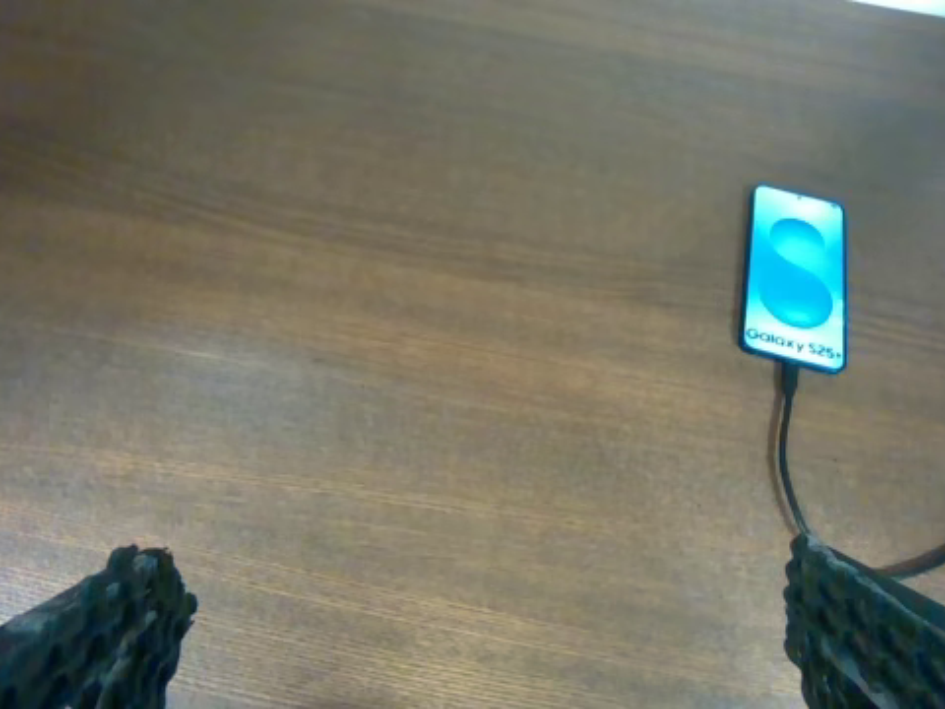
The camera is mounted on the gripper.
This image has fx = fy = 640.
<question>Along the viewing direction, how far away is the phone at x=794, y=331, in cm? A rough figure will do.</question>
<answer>46</answer>
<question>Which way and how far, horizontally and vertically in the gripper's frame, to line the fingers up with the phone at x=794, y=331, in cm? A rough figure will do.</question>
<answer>right by 22 and down by 11</answer>
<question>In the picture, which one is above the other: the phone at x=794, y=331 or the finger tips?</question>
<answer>the phone at x=794, y=331</answer>
